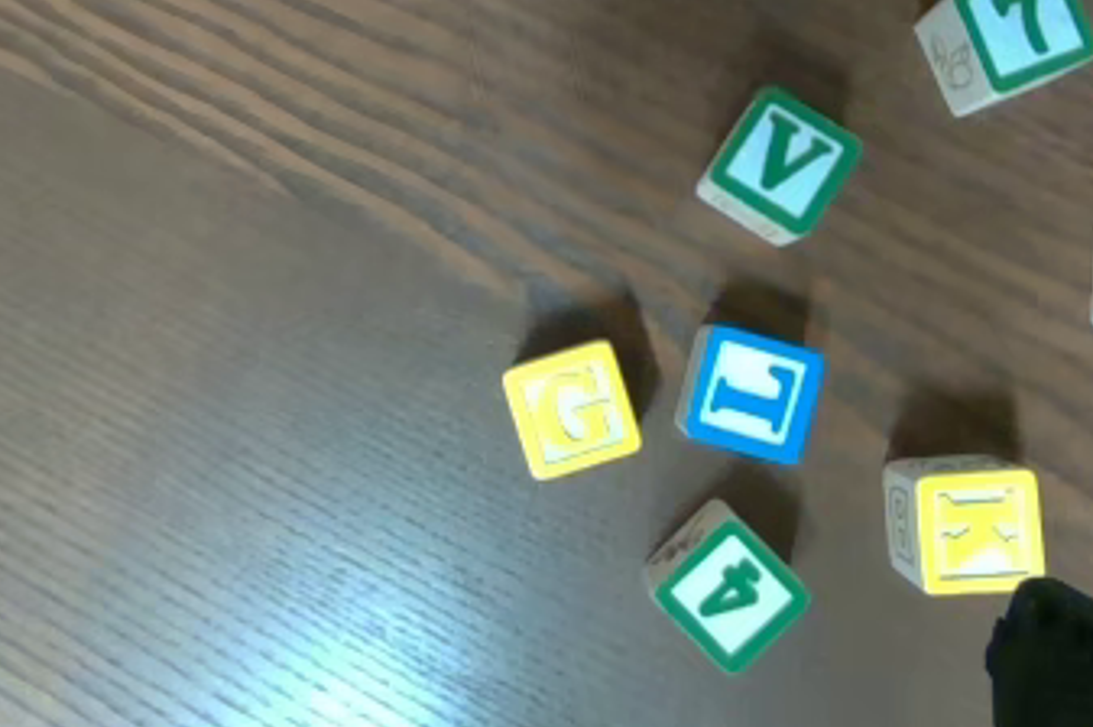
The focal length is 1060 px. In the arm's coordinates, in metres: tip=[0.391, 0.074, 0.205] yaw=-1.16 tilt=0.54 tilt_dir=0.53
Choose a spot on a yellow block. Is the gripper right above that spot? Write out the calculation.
Yellow block: pixel (565, 387)
Where the gripper would land: (518, 453)
Offset right in the image ~ 0.013 m
Offset up in the image ~ 0.017 m
Image right, in the arm's axes = (cos(yaw), sin(yaw)) = (cos(-1.16), sin(-1.16)) = (0.399, -0.917)
Image up, in the arm's axes = (-sin(yaw), cos(yaw)) = (0.917, 0.399)
Move = offset right * image right + offset up * image up = 0.013 * (0.399, -0.917) + 0.017 * (0.917, 0.399) = (0.021, -0.005) m
New position = tip + move = (0.391, 0.074) + (0.021, -0.005) = (0.412, 0.069) m
Length of the move = sqrt(0.021**2 + (-0.005)**2) = 0.022 m
Lined up (within 0.02 m)? 0.022 >= 0.02, so no
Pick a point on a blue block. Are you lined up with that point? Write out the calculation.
Blue block: pixel (750, 387)
Where the gripper would land: (518, 453)
Offset right in the image ~ 0.060 m
Offset up in the image ~ 0.018 m
Image right, in the arm's axes = (cos(yaw), sin(yaw)) = (cos(-1.16), sin(-1.16)) = (0.399, -0.917)
Image up, in the arm's axes = (-sin(yaw), cos(yaw)) = (0.917, 0.399)
Move = offset right * image right + offset up * image up = 0.060 * (0.399, -0.917) + 0.018 * (0.917, 0.399) = (0.040, -0.048) m
New position = tip + move = (0.391, 0.074) + (0.040, -0.048) = (0.431, 0.026) m
Length of the move = sqrt(0.040**2 + (-0.048)**2) = 0.062 m
Lined up (within 0.02 m)? 0.062 >= 0.02, so no
